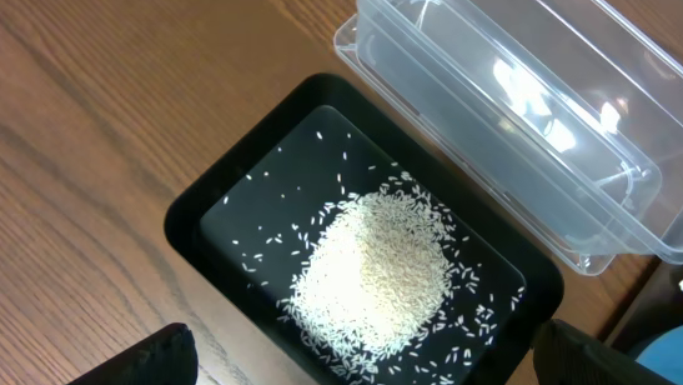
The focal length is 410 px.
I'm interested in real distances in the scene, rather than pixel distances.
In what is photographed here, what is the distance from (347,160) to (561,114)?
0.215 meters

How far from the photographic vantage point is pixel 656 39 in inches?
16.85

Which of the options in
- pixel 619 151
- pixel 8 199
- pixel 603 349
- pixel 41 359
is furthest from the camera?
pixel 619 151

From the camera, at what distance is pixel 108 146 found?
353 millimetres

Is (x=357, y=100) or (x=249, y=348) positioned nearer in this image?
(x=249, y=348)

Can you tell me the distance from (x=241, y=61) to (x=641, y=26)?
1.416ft

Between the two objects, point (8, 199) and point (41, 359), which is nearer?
point (41, 359)

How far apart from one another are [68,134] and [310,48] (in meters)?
0.223

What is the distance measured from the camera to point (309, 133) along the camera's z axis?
14.35 inches

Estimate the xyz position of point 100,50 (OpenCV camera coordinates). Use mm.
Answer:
(-215, -127, 374)

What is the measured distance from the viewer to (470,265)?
1.133 ft

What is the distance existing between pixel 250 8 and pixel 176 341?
14.61 inches

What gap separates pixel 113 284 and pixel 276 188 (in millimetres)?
148

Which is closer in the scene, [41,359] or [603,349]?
[603,349]

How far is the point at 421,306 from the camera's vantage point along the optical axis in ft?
1.094

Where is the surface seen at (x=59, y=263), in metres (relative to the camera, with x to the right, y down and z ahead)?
(-0.221, 0.056, 0.327)

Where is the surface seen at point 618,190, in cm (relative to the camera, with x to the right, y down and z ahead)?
(26.3, -0.2, 36.9)

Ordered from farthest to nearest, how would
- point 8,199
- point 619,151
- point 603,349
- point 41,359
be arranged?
point 619,151
point 8,199
point 41,359
point 603,349

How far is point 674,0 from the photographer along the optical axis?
44.3cm

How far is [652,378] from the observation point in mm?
62

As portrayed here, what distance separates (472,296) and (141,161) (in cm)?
30.3

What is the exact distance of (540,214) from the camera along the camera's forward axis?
34.5cm

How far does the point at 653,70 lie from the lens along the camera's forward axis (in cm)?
30.5
